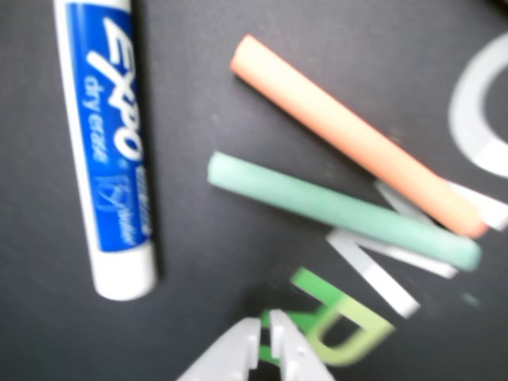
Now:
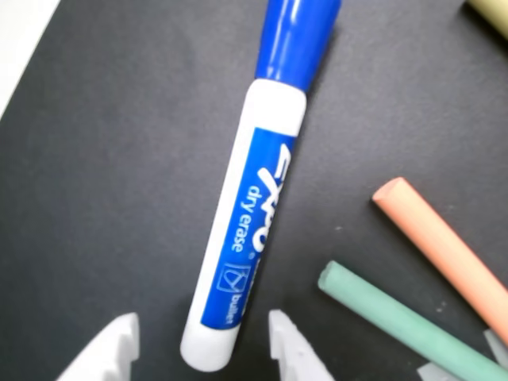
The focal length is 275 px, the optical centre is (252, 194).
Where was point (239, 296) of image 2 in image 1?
[127, 211]
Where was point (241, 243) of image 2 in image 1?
[102, 150]
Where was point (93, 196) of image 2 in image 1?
out of view
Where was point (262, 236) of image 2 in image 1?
[129, 141]
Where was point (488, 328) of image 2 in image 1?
[375, 179]
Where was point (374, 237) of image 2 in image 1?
[250, 117]
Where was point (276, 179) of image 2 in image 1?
[116, 66]
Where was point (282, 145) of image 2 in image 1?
[106, 20]
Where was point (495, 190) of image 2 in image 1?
[348, 30]
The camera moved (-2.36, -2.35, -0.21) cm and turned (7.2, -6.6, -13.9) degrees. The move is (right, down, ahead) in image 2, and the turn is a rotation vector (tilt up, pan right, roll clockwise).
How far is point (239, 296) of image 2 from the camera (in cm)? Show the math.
In image 1: (127, 211)
Lens distortion: small
With the camera's turn undone = (127, 211) rotated by (-7.2, 6.6, 13.9) degrees = (158, 218)
Shift in x = 158 − 239 = -81 px
Pixels from centre = 158 − 252 = -94 px
Depth = (focal length × move right − pixels from centre × move ahead) / shift = (275 × (-2.36) − (-94) × (-0.21)) / (-81) = (-649 − 19.74) / (-81) = -668.74 / (-81) = 8.3 cm
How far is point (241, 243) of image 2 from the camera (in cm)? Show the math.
In image 1: (102, 150)
Lens distortion: small
With the camera's turn undone = (102, 150) rotated by (-7.2, 6.6, 13.9) degrees = (153, 157)
Shift in x = 153 − 241 = -88 px
Pixels from centre = 153 − 252 = -99 px
Depth = (focal length × move right − pixels from centre × move ahead) / shift = (275 × (-2.36) − (-99) × (-0.21)) / (-88) = (-649 − 20.79) / (-88) = -669.79 / (-88) = 7.6 cm
